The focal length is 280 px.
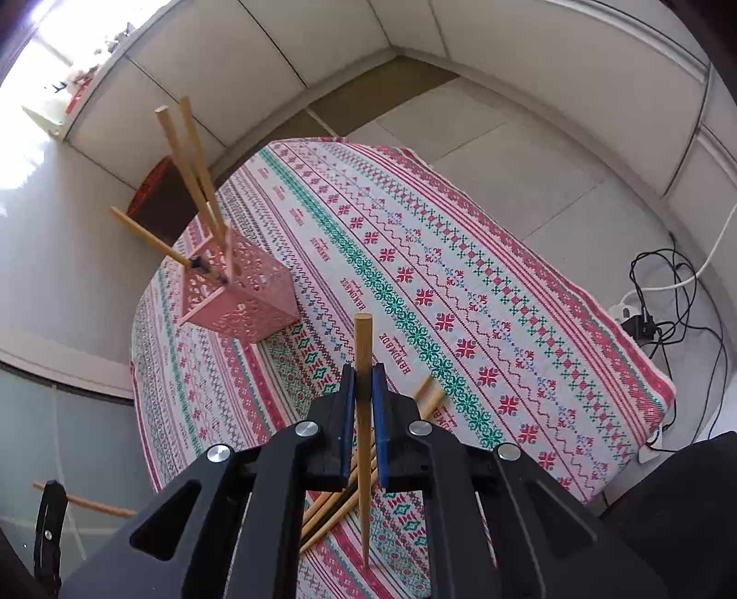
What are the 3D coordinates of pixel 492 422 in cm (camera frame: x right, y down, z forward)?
(9.8, 9.0, 18.7)

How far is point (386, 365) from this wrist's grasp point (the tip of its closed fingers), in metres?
0.110

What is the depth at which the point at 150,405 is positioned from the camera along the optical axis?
0.365 metres

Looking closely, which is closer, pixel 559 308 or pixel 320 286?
pixel 559 308

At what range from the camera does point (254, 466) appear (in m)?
0.065

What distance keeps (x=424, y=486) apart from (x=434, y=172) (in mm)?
339

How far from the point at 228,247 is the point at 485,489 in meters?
0.236

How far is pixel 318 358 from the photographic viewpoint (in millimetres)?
264

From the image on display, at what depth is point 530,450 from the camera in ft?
0.546

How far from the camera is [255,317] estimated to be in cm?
25.5

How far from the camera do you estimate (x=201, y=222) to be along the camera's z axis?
0.432 m

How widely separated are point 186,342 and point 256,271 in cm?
21.9

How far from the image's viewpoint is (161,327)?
16.08 inches

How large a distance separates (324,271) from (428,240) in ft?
0.366

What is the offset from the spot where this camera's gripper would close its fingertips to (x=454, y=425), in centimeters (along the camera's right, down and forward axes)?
(6.9, 5.7, 6.9)

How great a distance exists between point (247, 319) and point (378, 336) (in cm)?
12.4

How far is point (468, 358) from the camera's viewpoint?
21.1cm

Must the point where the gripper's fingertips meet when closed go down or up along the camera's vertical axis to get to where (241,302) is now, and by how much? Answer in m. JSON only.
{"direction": "up", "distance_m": 0.038}

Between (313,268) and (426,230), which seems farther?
(313,268)

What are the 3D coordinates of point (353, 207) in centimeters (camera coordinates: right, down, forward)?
(-1.2, -11.0, 30.9)

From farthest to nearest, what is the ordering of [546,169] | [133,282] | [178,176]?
1. [178,176]
2. [133,282]
3. [546,169]

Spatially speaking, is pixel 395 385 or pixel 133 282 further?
pixel 133 282

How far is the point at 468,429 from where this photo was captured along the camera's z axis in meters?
0.193

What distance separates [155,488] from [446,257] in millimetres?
552

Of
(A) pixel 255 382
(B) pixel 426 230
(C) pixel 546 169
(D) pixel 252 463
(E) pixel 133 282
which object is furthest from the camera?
(E) pixel 133 282

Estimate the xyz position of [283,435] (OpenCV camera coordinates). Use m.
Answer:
(-0.023, 0.037, 0.072)

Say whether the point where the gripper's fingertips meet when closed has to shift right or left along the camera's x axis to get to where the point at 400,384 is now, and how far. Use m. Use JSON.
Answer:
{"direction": "right", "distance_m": 0.029}
